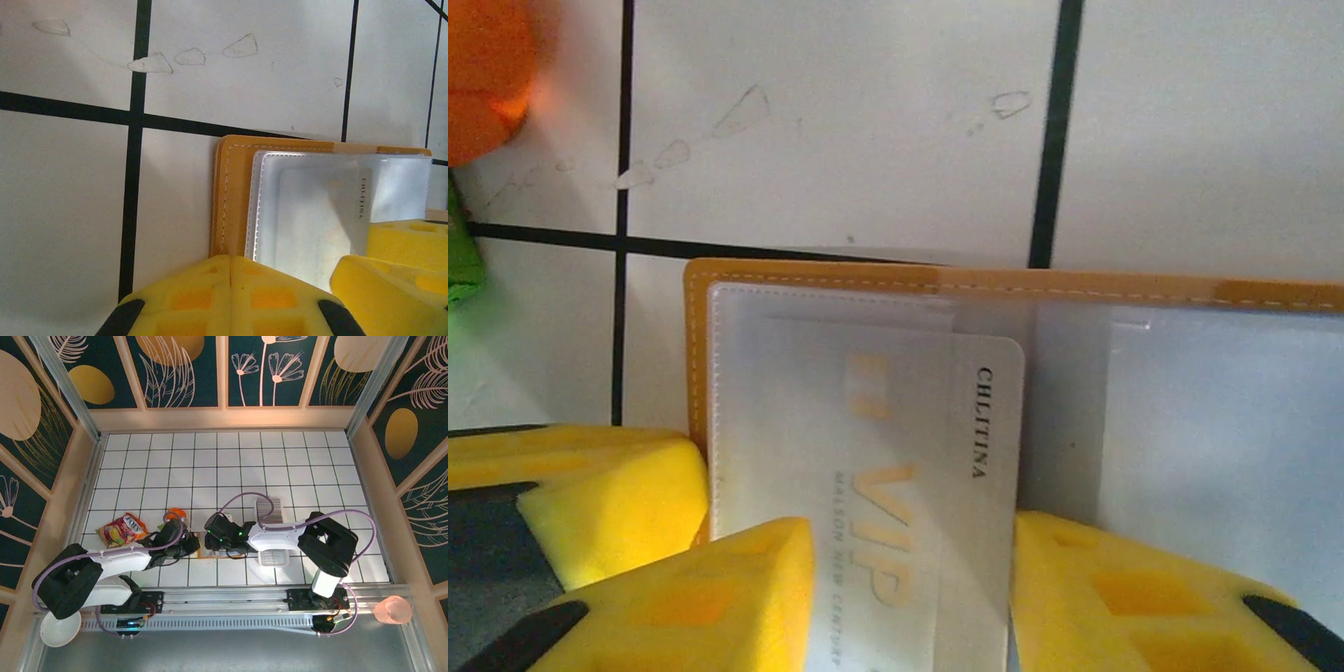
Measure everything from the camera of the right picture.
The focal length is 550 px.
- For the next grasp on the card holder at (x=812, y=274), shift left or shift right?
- left
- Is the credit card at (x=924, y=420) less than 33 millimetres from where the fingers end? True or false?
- true
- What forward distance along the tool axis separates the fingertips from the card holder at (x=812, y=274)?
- roughly 1.3 inches
